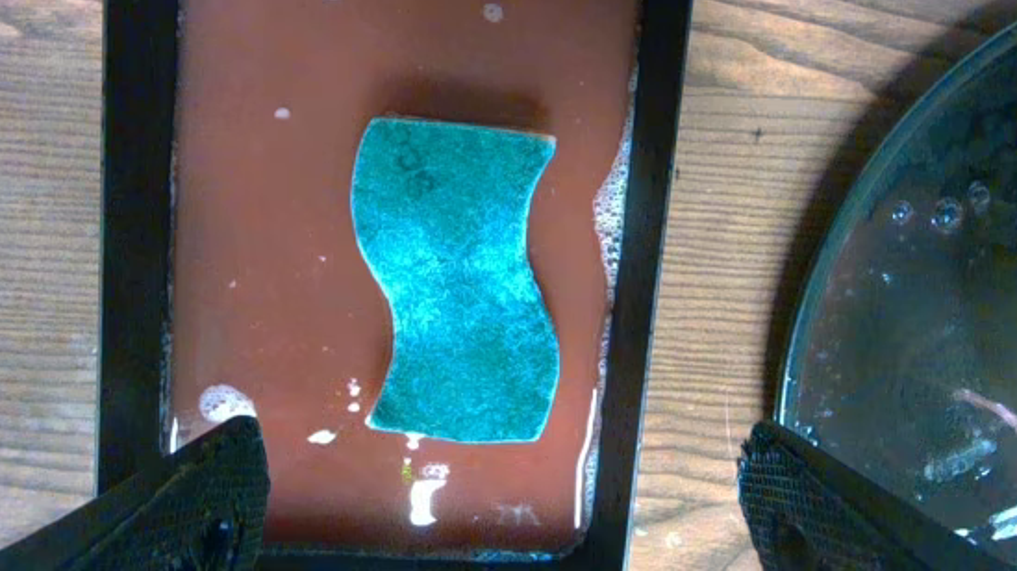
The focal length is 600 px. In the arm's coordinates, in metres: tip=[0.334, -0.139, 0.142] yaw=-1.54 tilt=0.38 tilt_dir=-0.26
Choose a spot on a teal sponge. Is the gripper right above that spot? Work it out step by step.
Teal sponge: pixel (460, 282)
Where the gripper would land: (462, 303)
Gap right in the picture ≈ -0.001 m
Gap up in the picture ≈ 0.007 m
Picture right, in the arm's axes = (cos(yaw), sin(yaw)) = (cos(-1.54), sin(-1.54)) = (0.031, -1.000)
Picture up, in the arm's axes = (-sin(yaw), cos(yaw)) = (1.000, 0.031)
Move = gap right × picture right + gap up × picture up = -0.001 × (0.031, -1.000) + 0.007 × (1.000, 0.031) = (0.007, 0.001) m
New position = tip + move = (0.334, -0.139) + (0.007, 0.001) = (0.341, -0.138) m
Distance to move = √(0.007² + 0.001²) = 0.007 m
Lined up (within 0.02 m)? 0.007 < 0.02, so yes
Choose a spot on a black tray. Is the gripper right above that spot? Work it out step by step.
Black tray: pixel (275, 256)
Where the gripper would land: (462, 303)
Gap right in the picture ≈ -0.072 m
Gap up in the picture ≈ 0.013 m
Picture right, in the arm's axes = (cos(yaw), sin(yaw)) = (cos(-1.54), sin(-1.54)) = (0.031, -1.000)
Picture up, in the arm's axes = (-sin(yaw), cos(yaw)) = (1.000, 0.031)
Move = gap right × picture right + gap up × picture up = -0.072 × (0.031, -1.000) + 0.013 × (1.000, 0.031) = (0.011, 0.072) m
New position = tip + move = (0.334, -0.139) + (0.011, 0.072) = (0.345, -0.067) m
Distance to move = √(0.011² + 0.072²) = 0.073 m
Lined up (within 0.02 m)? 0.073 ≥ 0.02, so no
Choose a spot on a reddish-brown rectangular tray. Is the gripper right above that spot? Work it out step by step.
Reddish-brown rectangular tray: pixel (260, 182)
Where the gripper would land: (462, 303)
Gap right in the picture ≈ -0.077 m
Gap up in the picture ≈ 0.042 m
Picture right, in the arm's axes = (cos(yaw), sin(yaw)) = (cos(-1.54), sin(-1.54)) = (0.031, -1.000)
Picture up, in the arm's axes = (-sin(yaw), cos(yaw)) = (1.000, 0.031)
Move = gap right × picture right + gap up × picture up = -0.077 × (0.031, -1.000) + 0.042 × (1.000, 0.031) = (0.040, 0.078) m
New position = tip + move = (0.334, -0.139) + (0.040, 0.078) = (0.374, -0.061) m
Distance to move = √(0.040² + 0.078²) = 0.088 m
Lined up (within 0.02 m)? 0.088 ≥ 0.02, so no
